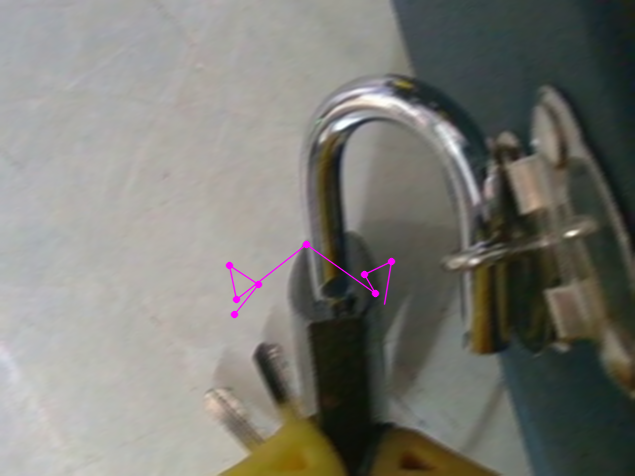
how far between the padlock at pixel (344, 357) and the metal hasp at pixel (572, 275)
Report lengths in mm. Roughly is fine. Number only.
38
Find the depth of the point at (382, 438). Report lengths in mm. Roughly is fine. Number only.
86
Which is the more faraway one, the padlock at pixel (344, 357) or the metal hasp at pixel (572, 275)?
padlock
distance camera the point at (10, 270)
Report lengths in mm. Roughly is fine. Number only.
128
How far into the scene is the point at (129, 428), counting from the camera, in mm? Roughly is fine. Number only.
124
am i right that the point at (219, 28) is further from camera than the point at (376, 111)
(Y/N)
Y.
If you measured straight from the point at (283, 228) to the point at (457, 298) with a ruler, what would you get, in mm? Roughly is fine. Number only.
34
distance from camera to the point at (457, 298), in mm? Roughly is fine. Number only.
117
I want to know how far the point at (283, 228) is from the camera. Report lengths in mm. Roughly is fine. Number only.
121
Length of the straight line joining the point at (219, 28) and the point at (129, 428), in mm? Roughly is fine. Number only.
77
